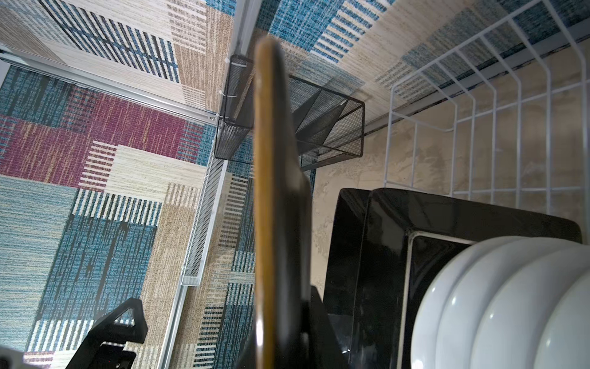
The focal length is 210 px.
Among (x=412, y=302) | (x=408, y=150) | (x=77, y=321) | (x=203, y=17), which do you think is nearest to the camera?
(x=412, y=302)

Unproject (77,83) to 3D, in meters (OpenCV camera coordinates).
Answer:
(-0.627, -0.270, 0.605)

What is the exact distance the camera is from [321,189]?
749 millimetres

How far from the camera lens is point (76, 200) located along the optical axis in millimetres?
585

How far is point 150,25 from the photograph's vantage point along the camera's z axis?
0.392m

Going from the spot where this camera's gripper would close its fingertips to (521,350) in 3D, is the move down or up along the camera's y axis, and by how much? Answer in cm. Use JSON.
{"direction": "down", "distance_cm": 4.8}

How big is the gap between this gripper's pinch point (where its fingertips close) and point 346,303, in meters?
0.178

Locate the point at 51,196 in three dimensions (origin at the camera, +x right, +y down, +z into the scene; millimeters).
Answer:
(-657, 37, 564)

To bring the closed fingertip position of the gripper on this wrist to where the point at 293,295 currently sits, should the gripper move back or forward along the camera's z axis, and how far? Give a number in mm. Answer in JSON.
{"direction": "back", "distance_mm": 36}

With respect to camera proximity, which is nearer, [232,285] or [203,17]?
[203,17]

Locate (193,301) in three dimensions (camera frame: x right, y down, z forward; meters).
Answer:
(-0.322, 0.367, 0.680)

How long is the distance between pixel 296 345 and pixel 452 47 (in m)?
0.456

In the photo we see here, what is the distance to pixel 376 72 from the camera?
16.62 inches

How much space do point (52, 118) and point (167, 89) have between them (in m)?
0.316

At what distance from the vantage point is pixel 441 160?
0.372m

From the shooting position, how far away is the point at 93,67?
55.8 centimetres

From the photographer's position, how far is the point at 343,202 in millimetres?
263

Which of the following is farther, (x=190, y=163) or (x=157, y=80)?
(x=190, y=163)

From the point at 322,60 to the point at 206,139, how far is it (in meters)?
0.499

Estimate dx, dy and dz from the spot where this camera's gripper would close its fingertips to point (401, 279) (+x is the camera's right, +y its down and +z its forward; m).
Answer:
(0.102, 0.033, 0.097)

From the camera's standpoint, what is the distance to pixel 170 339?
627 millimetres

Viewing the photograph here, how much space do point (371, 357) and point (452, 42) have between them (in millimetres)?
429

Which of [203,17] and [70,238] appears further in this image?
[70,238]

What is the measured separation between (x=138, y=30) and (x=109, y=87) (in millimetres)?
328

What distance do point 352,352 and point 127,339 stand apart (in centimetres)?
29.3

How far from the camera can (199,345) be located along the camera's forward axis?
0.674 m

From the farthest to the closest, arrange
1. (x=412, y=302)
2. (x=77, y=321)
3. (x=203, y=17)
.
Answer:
(x=77, y=321)
(x=203, y=17)
(x=412, y=302)
